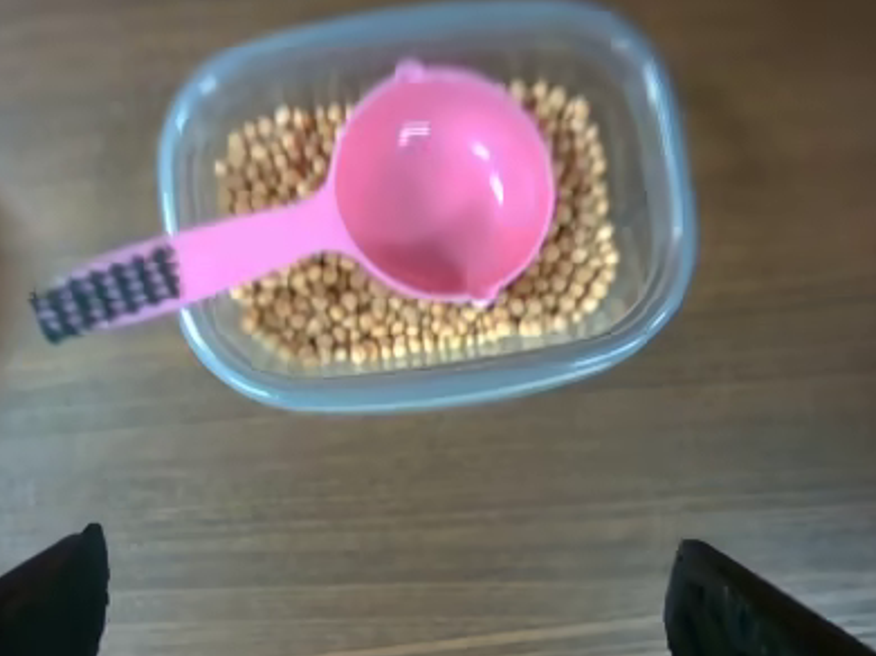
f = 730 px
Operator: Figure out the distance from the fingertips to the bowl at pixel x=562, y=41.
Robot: About 18.8 cm.
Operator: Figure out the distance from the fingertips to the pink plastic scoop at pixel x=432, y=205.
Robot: About 18.2 cm.
